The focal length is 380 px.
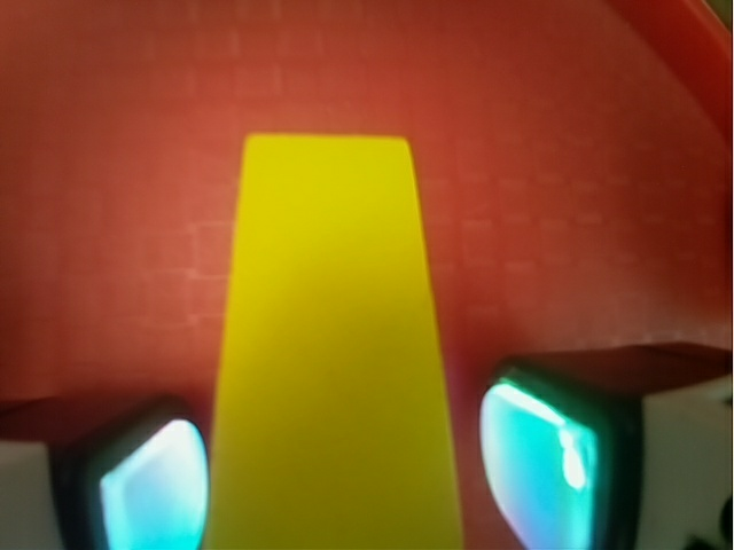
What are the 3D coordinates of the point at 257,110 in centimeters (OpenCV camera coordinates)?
(-1.7, -3.1, 6.9)

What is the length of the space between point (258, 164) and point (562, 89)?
0.209 feet

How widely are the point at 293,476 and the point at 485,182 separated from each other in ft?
0.197

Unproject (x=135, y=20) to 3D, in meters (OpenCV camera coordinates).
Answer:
(-0.041, -0.051, 0.068)

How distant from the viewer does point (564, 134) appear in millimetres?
74

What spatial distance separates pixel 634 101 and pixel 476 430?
77 millimetres

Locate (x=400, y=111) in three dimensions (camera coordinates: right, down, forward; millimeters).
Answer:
(10, -32, 71)

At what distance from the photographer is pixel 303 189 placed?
0.196 feet

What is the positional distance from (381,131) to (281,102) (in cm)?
1.9

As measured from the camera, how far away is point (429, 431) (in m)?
0.045

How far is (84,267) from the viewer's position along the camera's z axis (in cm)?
6.4

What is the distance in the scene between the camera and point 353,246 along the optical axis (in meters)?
0.056

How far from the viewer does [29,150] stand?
0.065 m

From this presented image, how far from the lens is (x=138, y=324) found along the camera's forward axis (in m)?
0.064

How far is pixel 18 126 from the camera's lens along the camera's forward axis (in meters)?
0.065

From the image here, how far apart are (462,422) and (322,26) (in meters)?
0.080

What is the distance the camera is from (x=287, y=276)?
0.053 metres

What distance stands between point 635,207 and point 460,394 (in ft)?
0.175
